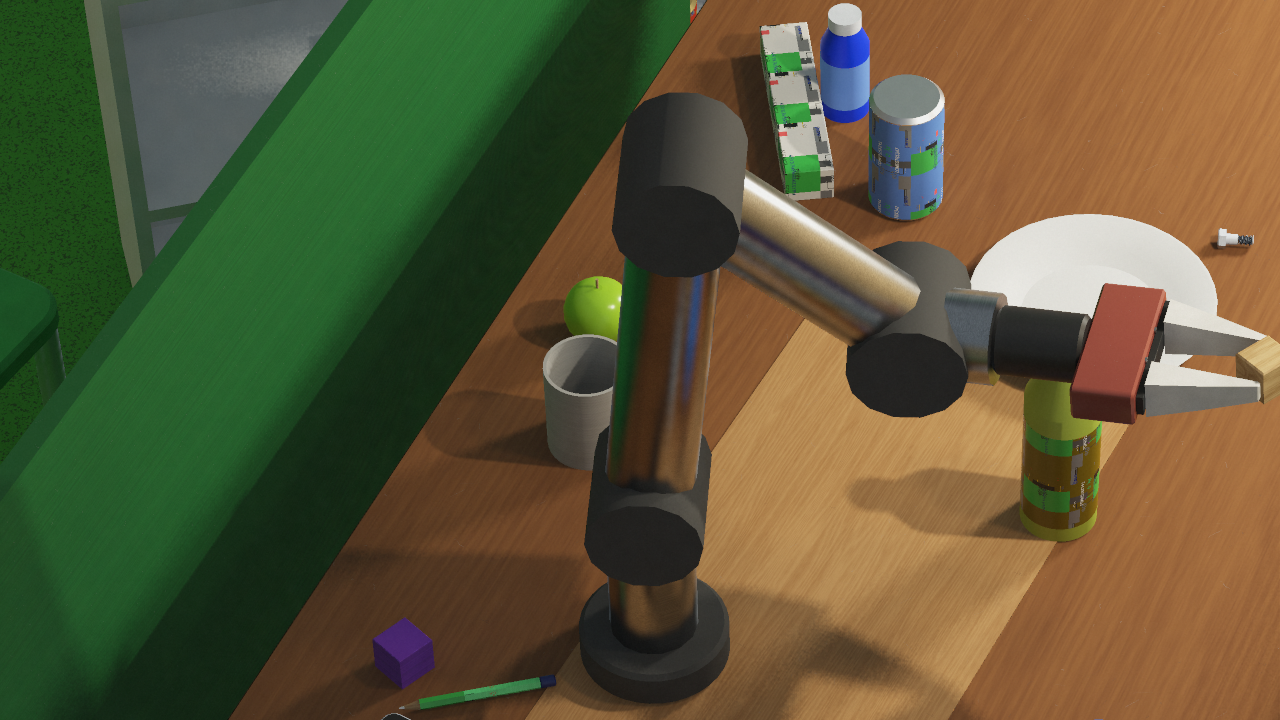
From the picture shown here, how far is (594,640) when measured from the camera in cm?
364.3

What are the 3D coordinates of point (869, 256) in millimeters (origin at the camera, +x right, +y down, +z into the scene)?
(172, -78, 3407)

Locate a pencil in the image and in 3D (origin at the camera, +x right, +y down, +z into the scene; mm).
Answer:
[482,693], at (-126, 268, 3642)

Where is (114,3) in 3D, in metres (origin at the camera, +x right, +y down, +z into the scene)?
(-0.539, -0.366, 4.658)

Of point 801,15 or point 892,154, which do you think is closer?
point 892,154

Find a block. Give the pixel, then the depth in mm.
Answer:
(403, 653), 3642 mm

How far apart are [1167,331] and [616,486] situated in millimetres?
440

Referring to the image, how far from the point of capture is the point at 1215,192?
13.260 ft

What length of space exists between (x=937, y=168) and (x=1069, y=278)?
153mm

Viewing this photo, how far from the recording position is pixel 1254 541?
12.284 feet

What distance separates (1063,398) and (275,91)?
157.8 cm

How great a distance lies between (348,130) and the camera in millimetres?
4017

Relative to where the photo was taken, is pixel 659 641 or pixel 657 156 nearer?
pixel 657 156

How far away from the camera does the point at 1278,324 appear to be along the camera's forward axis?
3922 mm

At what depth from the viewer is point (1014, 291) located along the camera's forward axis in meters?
3.95

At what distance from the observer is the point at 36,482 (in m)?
3.62

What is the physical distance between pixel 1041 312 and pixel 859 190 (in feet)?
2.10

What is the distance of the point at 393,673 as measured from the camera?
365.7cm

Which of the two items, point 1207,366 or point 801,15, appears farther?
point 801,15
